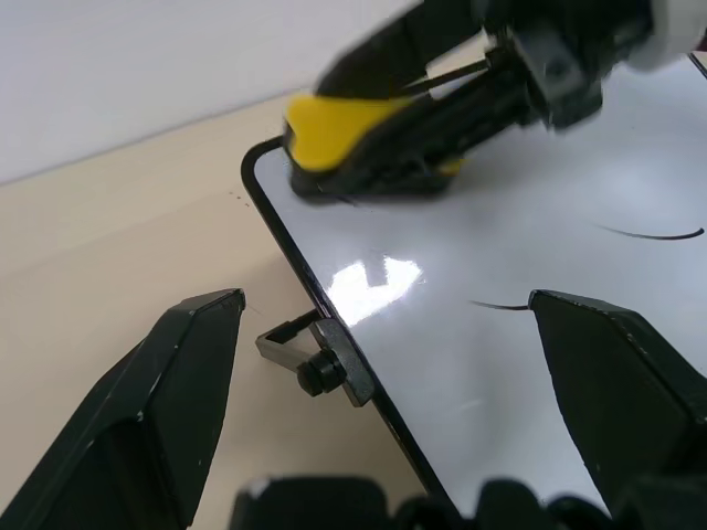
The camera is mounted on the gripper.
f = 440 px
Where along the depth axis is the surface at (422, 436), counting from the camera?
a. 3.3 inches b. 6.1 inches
b.
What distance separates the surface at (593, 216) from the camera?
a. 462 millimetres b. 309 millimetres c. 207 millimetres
c.
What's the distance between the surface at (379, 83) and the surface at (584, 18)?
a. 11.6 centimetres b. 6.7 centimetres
b.
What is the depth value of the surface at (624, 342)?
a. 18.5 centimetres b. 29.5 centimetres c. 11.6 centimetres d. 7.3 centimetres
d.
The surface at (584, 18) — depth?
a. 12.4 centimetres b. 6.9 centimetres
a.
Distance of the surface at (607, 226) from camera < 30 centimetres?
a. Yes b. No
a.
